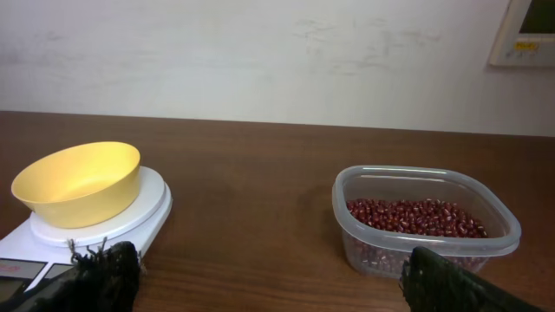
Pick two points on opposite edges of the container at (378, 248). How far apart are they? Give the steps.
Real span ≈ 15.7 cm
Edges: (338, 221), (518, 221)
Span in the image = 518 - 338 = 180 px
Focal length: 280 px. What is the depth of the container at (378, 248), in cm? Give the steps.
Depth = focal length × real span / span in the image = 280 × 15.7 / 180 = 24.4 cm
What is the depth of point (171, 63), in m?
0.595
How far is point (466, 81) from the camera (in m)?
0.547
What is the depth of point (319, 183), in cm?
43.1
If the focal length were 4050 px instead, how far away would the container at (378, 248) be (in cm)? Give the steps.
Depth = focal length × real span / span in the image = 4050 × 15.7 / 180 = 353.2 cm
